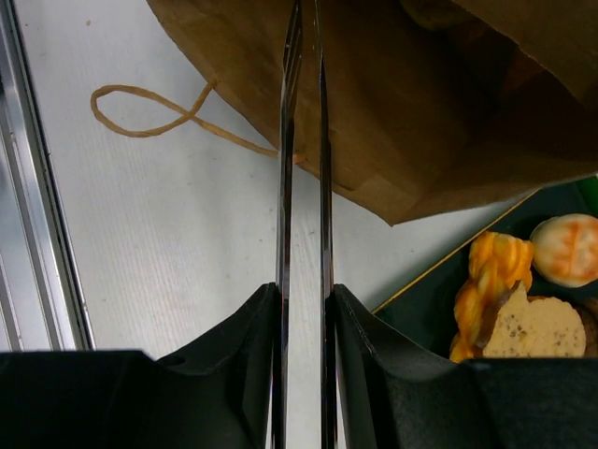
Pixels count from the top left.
true distance the tray near 420,299 to the twisted roll near 492,271 = 7.5 centimetres
Distance (the spot at pixel 70,117, the spot at pixel 159,272) = 15.1 centimetres
camera-to-twisted roll near 492,271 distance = 36.1 centimetres
the tray near 420,299 or the spot at pixel 89,360 in front = The spot at pixel 89,360
line length the spot at pixel 163,172 to the spot at pixel 349,411 = 28.2 centimetres
